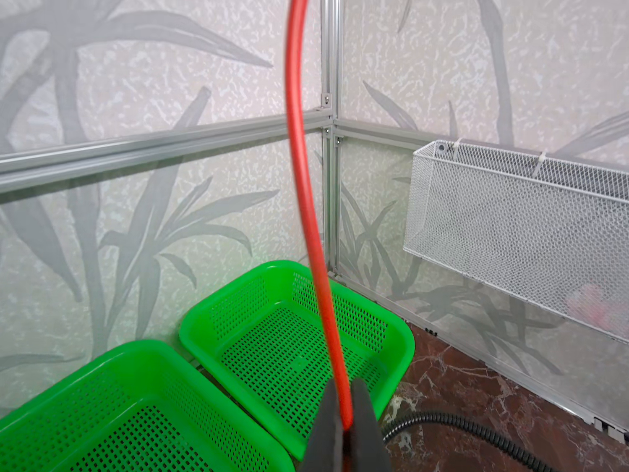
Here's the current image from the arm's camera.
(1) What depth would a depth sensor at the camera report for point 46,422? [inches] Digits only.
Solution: 17.0
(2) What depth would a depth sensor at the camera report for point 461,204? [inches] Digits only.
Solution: 16.1
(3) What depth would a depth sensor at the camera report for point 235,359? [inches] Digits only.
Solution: 22.4
